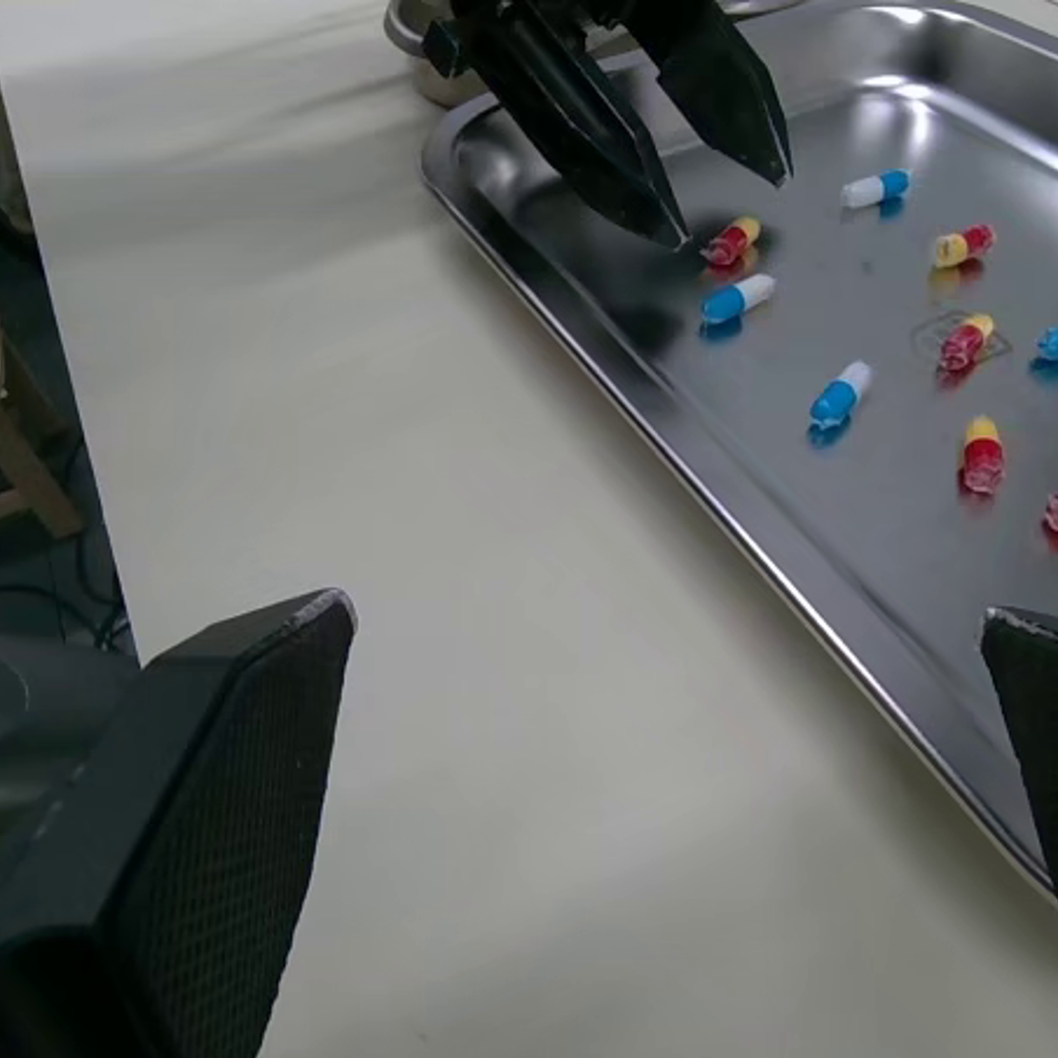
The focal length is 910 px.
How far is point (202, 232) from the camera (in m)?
0.292
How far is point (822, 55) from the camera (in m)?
0.317
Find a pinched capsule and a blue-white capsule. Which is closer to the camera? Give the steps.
Pinched capsule: at (956, 246), depth ≈ 25.0 cm
Blue-white capsule: at (841, 396), depth ≈ 21.3 cm
Comparison: 21.3 < 25.0
Closer to the camera: blue-white capsule
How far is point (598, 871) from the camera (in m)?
0.151
